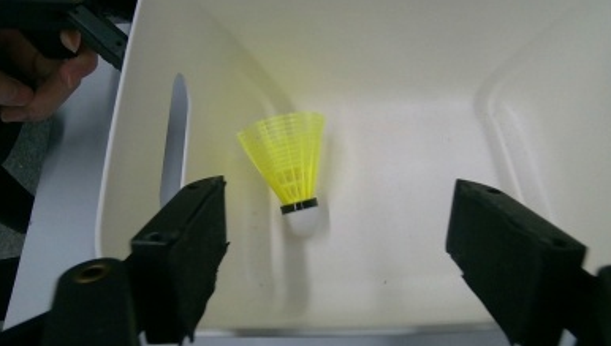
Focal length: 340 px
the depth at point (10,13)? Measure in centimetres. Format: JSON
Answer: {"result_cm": 16.9}
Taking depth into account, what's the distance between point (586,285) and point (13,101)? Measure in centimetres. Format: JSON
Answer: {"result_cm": 27.4}
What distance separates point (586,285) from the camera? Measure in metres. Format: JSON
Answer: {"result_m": 0.067}
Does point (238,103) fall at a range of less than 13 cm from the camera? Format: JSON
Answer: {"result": false}
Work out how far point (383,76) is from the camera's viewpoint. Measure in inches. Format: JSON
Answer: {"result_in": 10.6}
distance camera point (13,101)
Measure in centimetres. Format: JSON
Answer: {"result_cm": 20.2}
